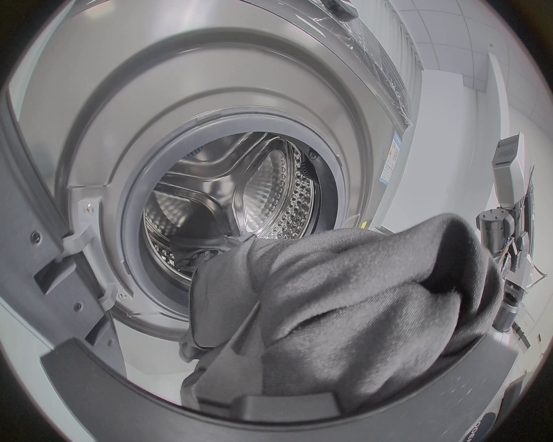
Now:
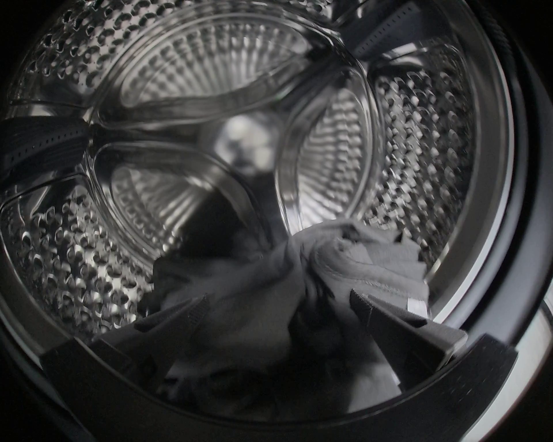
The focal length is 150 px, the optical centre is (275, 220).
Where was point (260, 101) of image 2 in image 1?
[225, 167]
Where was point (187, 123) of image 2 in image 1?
[191, 176]
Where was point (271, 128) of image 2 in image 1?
[229, 180]
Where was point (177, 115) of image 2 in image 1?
[185, 170]
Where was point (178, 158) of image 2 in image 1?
[186, 191]
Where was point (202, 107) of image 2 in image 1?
[198, 168]
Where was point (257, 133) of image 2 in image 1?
[223, 182]
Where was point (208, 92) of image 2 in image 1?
[201, 160]
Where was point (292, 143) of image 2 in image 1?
[239, 184]
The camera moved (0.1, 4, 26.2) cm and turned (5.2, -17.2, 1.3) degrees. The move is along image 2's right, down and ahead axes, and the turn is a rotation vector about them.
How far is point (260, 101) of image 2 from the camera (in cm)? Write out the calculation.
In image 1: (225, 167)
Lens distortion: too large to triangulate
Depth: about 15.2 cm
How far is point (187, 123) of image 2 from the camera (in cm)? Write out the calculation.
In image 1: (191, 176)
Lens distortion: too large to triangulate
Depth: about 14.6 cm
